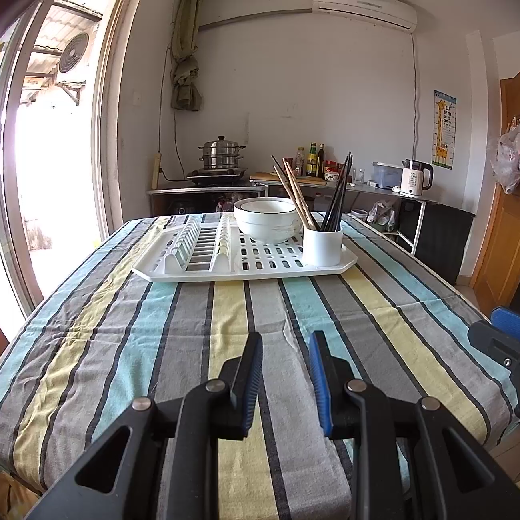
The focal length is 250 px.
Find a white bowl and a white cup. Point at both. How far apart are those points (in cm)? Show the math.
White bowl: at (269, 219), depth: about 44.4 cm
White cup: at (322, 248), depth: about 39.6 cm
Offset across the image: about 10.8 cm
Depth offset = 44.4 - 39.6 = 4.8 cm
Total distance = sqrt(offset across the image^2 + depth offset^2) = sqrt(10.8^2 + 4.8^2) = 11.8 cm
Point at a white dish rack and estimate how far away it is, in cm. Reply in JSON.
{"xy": [193, 251], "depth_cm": 45.2}
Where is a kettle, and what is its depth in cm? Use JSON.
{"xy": [413, 176], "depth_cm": 127.2}
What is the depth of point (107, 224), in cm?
106.6
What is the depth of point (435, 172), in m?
1.642
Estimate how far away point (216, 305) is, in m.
0.315
